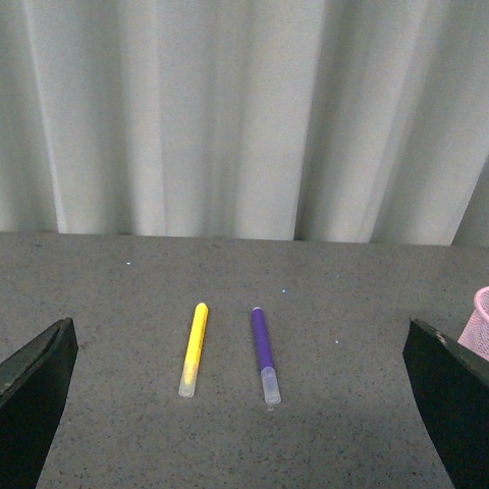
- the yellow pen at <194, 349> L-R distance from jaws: 1.5 cm left
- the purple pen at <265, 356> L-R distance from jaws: 6.2 cm right
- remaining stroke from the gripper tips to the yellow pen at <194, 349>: 25.1 cm
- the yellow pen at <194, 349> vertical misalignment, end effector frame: 24.5 cm down
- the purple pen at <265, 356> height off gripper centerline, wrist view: 24.9 cm down
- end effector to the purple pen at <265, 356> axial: 24.5 cm
